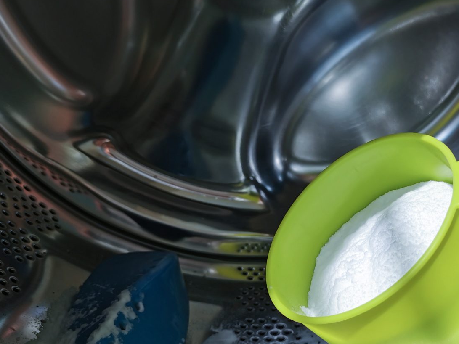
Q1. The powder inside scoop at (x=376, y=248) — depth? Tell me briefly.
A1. The powder inside scoop at (x=376, y=248) sits 355mm from the camera.

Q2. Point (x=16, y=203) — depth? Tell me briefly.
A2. Point (x=16, y=203) sits 406mm from the camera.

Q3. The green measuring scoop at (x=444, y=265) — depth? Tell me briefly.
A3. The green measuring scoop at (x=444, y=265) sits 320mm from the camera.

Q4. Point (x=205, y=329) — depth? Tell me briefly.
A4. Point (x=205, y=329) sits 424mm from the camera.

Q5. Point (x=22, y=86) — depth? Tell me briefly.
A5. Point (x=22, y=86) sits 425mm from the camera.

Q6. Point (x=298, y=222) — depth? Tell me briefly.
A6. Point (x=298, y=222) sits 374mm from the camera.

